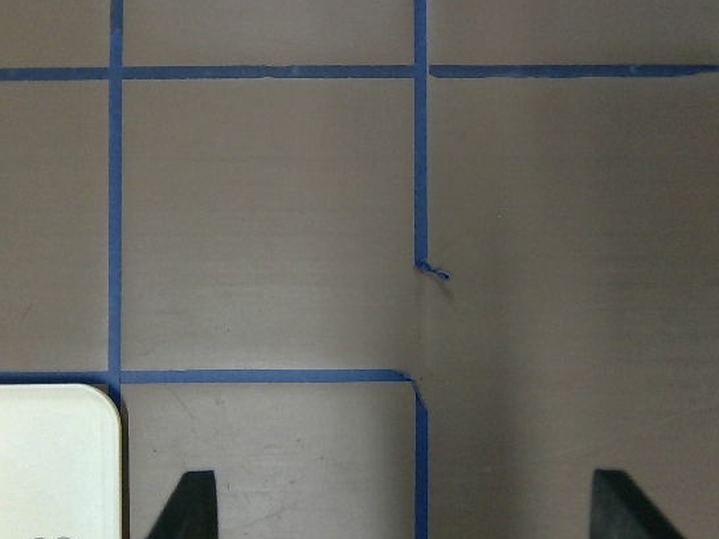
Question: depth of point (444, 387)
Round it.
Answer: 19 inches

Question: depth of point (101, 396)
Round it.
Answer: 19 inches

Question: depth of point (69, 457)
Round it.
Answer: 19 inches

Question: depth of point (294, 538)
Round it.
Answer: 19 inches

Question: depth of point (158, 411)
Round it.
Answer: 19 inches

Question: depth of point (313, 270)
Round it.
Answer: 19 inches

